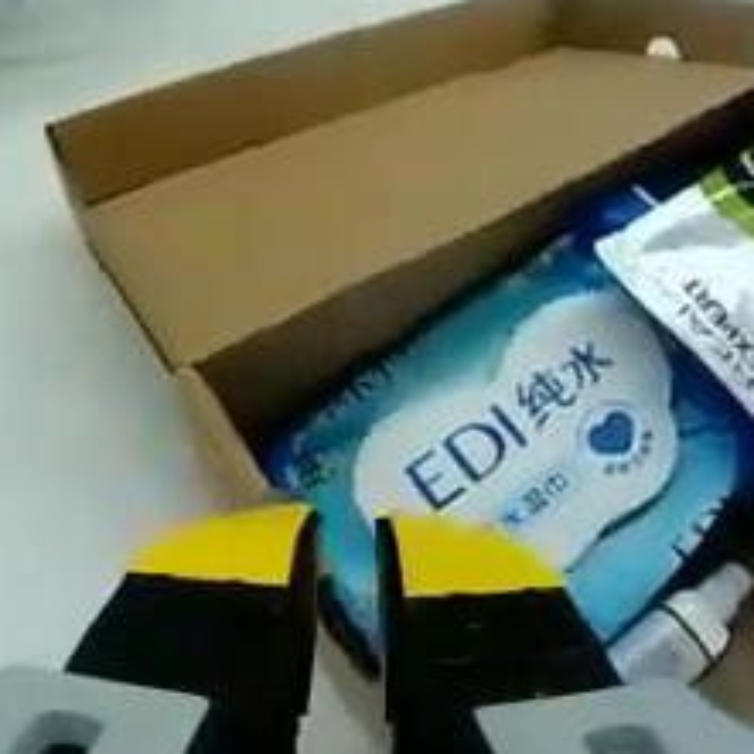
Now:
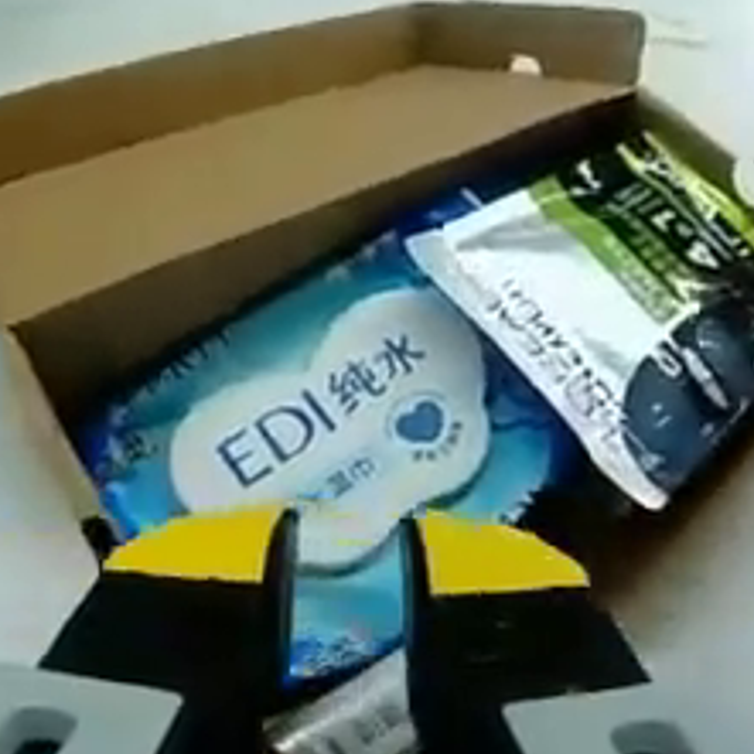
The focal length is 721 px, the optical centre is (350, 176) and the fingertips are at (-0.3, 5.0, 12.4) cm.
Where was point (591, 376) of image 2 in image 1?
out of view
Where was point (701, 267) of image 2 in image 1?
out of view
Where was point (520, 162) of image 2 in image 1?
[686, 156]
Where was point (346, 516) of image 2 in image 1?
[544, 536]
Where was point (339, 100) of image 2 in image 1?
[472, 87]
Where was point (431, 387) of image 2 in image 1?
[620, 396]
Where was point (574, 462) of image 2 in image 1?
out of view
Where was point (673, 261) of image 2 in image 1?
out of view
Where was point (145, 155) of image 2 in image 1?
[279, 154]
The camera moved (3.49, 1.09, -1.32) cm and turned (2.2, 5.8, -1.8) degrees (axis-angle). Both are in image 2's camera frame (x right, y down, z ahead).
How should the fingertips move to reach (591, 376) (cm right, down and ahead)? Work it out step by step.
Match in image 1: out of view, so can't triangulate
Estimated depth: about 21.5 cm
Right of the camera: about 7.7 cm
Down from the camera: about 6.3 cm
From the fingertips = (right, down, depth) - fingertips = (7.7, 6.3, 21.5) - (-0.3, 5.0, 12.4) = (8.0, 1.3, 9.1) cm
Between the fingers? no
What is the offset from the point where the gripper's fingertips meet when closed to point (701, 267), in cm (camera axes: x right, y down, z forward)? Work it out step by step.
Match in image 1: out of view, so can't triangulate
Estimated depth: about 25.7 cm
Right of the camera: about 13.7 cm
Down from the camera: about 3.5 cm
From the fingertips = (right, down, depth) - fingertips = (13.7, 3.5, 25.7) - (-0.3, 5.0, 12.4) = (14.0, -1.5, 13.3) cm
Between the fingers? no
